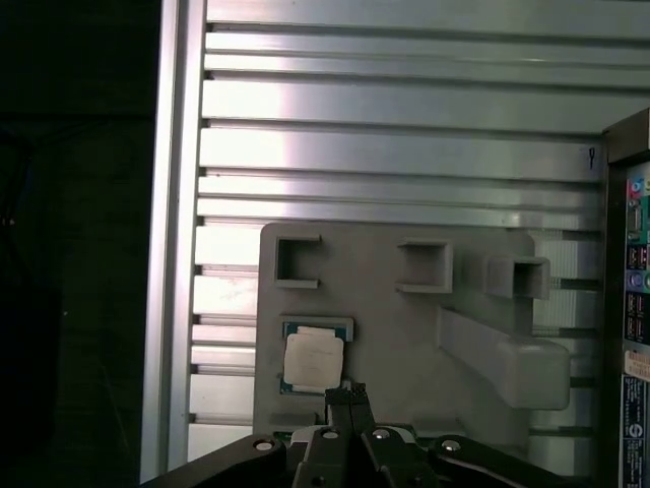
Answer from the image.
The spot at pixel <256, 289> is less than 8 in from camera, true?
Nope.

What's the z-distance of the spot at pixel <309, 260> from the camera?
It's about 12.6 in away.

Nearer to camera: the spot at pixel <114, 386>, or the spot at pixel <191, 40>?
The spot at pixel <191, 40>, it seems.

Compute the norm of the vector from the spot at pixel <114, 386> to the spot at pixel <256, 289>.
roughly 42.2 in

How far from the camera would you say the spot at pixel <574, 311> is?
Close to 12.8 in.

Tell me how far it is between the spot at pixel <309, 260> and the spot at pixel <409, 329>.
Around 3.8 in.

